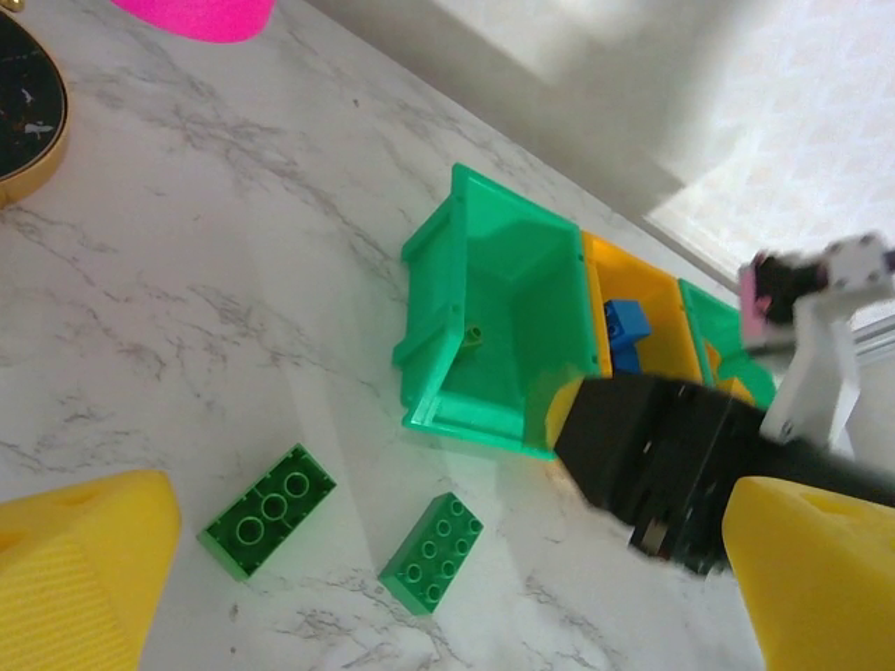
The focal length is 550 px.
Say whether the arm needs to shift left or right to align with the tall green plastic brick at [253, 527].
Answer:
left
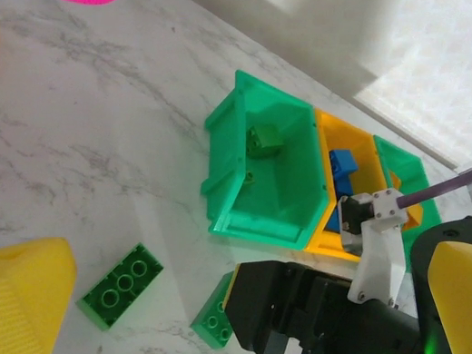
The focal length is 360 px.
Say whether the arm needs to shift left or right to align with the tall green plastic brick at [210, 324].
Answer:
left
